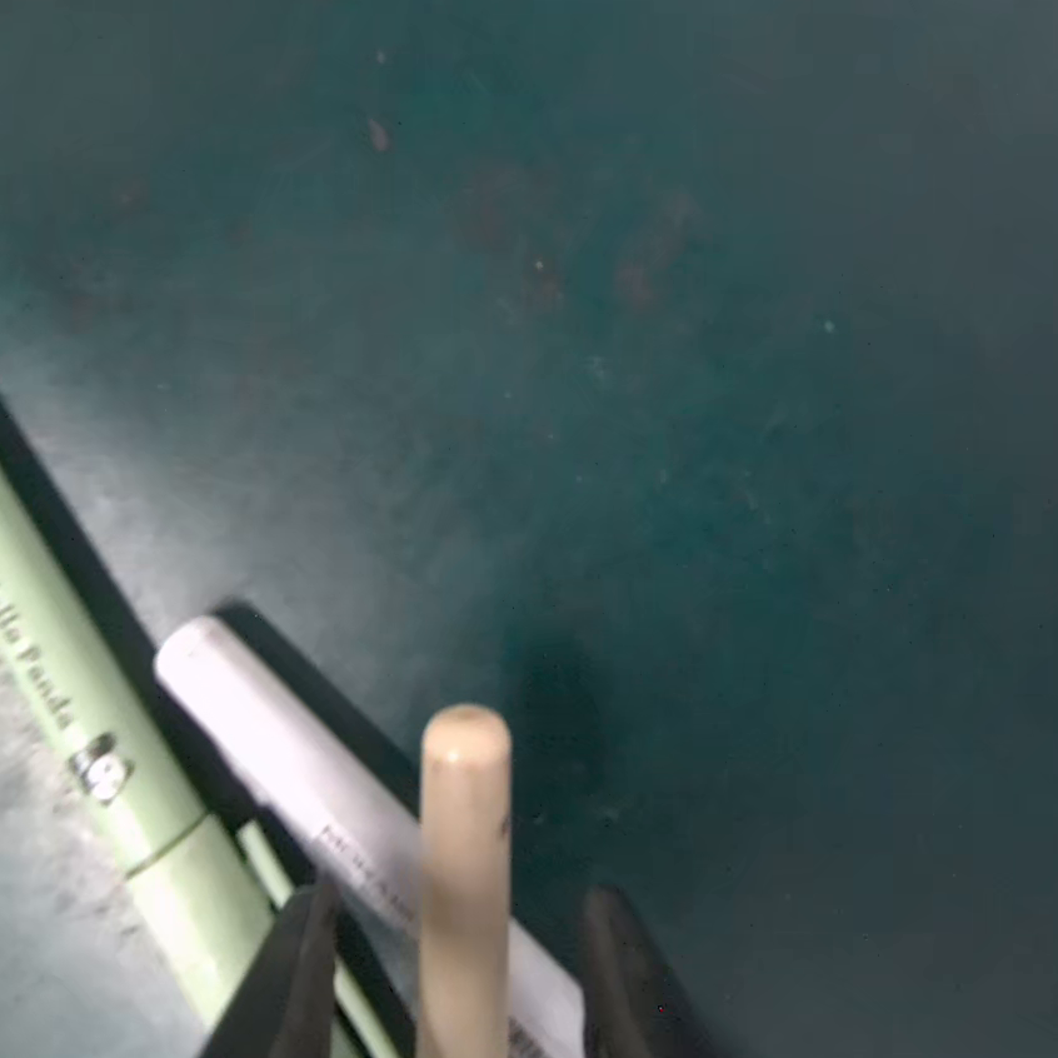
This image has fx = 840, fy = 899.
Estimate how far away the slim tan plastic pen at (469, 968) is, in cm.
9.1
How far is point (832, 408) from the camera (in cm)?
12.0
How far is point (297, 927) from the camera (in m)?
0.085
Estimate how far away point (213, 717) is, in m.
0.112
